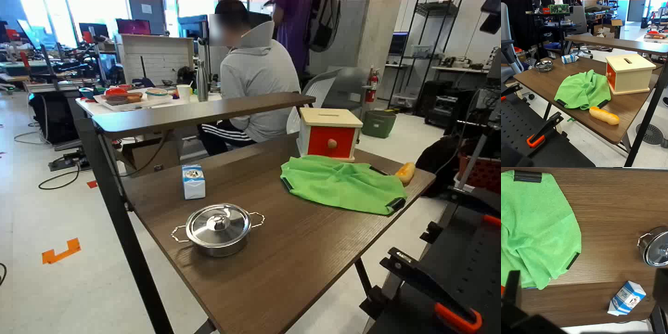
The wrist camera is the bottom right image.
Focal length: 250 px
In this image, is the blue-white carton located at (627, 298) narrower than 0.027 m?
No

